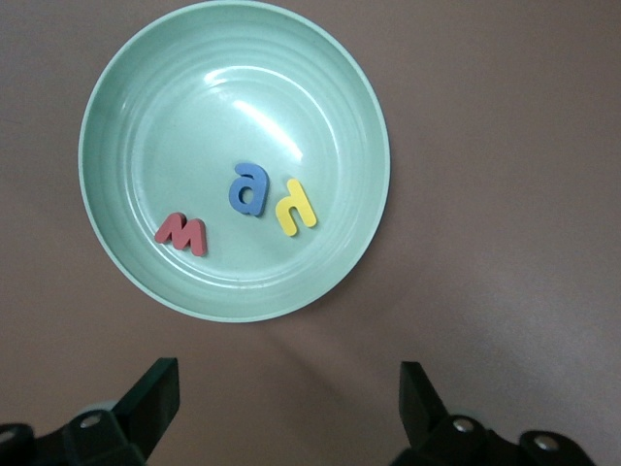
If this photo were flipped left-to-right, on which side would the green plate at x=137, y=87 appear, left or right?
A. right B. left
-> A
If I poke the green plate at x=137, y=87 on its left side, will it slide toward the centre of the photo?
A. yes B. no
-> A
